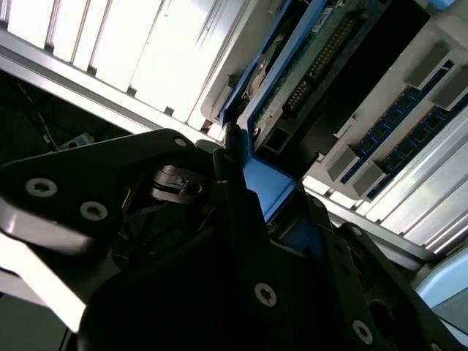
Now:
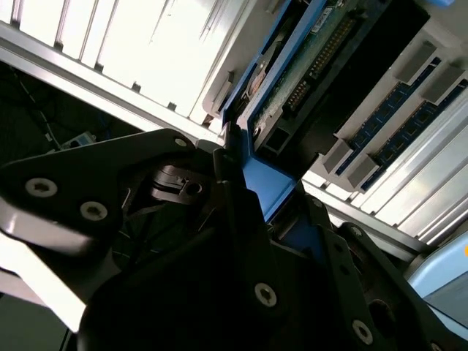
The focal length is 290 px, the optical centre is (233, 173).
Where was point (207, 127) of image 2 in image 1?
[206, 133]
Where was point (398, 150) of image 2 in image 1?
[407, 157]
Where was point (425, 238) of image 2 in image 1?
[432, 246]
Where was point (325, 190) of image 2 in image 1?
[328, 198]
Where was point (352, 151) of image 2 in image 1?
[358, 159]
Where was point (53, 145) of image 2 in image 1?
[51, 146]
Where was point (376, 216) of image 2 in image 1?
[381, 225]
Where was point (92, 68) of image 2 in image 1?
[85, 71]
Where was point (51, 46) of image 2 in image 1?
[41, 48]
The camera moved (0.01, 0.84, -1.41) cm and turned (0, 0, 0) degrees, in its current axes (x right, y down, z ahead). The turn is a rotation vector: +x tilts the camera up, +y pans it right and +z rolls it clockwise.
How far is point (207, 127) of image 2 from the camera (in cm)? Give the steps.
Same point in image 1: (206, 133)
Lens distortion: small
Without the rotation = (206, 133) rotated by (0, 0, 0) degrees = (206, 133)
Shift in y = 133 − 127 = 6 px, too small to triangulate
Depth ≈ 31.6 cm
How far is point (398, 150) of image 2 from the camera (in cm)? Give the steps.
Same point in image 1: (407, 157)
Lens distortion: small
Without the rotation = (407, 157) rotated by (0, 0, 0) degrees = (407, 157)
Shift in x = 407 − 398 = 9 px, too small to triangulate
Depth ≈ 29.3 cm
